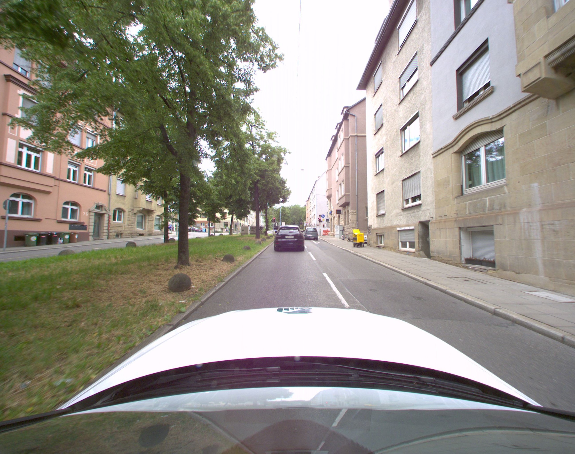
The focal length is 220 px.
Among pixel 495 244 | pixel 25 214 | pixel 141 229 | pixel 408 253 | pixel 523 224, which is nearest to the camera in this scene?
pixel 523 224

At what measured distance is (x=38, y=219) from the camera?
51.2 ft

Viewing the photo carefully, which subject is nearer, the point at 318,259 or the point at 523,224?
the point at 523,224

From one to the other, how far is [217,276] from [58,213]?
64.3 ft

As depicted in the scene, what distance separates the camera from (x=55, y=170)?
16.6 m

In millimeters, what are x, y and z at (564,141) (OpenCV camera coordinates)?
(6534, -1996, 5144)

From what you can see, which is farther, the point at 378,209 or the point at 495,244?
the point at 378,209

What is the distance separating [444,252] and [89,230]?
26.9 metres

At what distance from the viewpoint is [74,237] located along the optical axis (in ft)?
57.8

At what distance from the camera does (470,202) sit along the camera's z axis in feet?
25.6

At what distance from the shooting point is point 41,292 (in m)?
3.76

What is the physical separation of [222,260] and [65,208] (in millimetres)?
21118

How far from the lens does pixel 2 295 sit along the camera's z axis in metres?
3.68

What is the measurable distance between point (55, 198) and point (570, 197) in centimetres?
2761

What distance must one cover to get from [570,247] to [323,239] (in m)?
22.2

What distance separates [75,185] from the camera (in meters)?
18.3

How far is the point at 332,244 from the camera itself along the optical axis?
20920mm

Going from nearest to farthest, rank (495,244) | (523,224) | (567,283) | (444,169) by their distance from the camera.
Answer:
1. (567,283)
2. (523,224)
3. (495,244)
4. (444,169)

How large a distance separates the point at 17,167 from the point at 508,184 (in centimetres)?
2591

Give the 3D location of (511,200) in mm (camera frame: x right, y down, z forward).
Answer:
(6523, -748, 6371)

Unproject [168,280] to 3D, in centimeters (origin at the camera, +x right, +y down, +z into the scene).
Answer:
(-314, 138, 552)

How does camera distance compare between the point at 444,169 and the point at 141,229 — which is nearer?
the point at 444,169

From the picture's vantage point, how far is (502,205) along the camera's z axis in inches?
262
